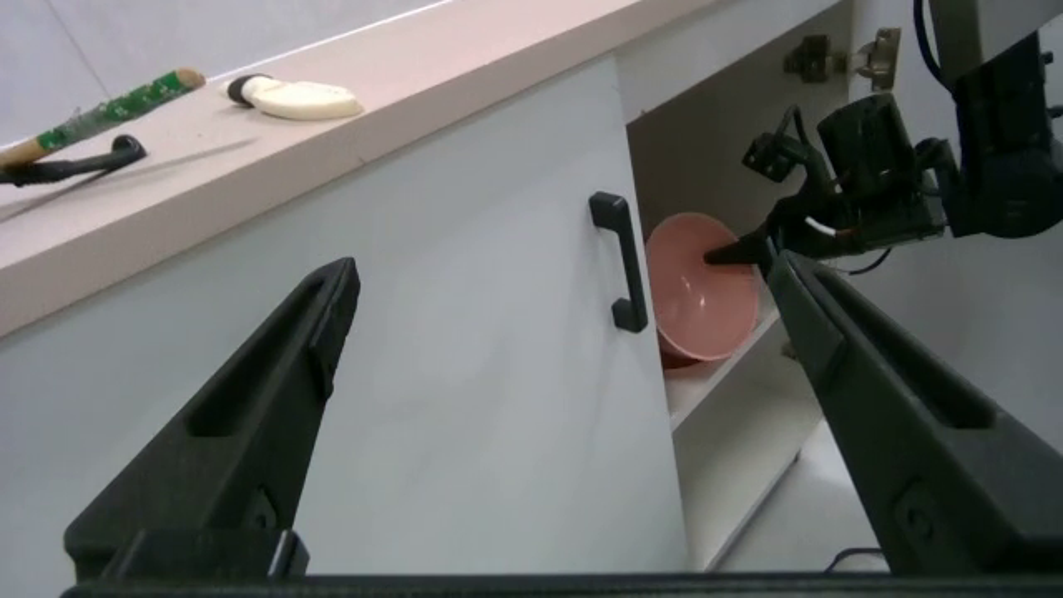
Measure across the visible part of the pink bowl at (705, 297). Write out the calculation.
Real size ≈ 15.1 cm
Endpoints: (693, 213), (714, 360)
Apparent size = √((714 − 693)² + (360 − 213)²) = 148 px
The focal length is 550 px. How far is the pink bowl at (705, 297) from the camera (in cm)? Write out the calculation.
Distance from the camera = focal length × real size / apparent size = 550 × 15.1 / 148 = 56.1 cm
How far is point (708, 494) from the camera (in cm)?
76.2
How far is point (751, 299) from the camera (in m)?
0.565
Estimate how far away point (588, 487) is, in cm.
40.4
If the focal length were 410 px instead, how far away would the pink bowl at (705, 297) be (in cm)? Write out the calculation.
Distance from the camera = focal length × real size / apparent size = 410 × 15.1 / 148 = 41.8 cm
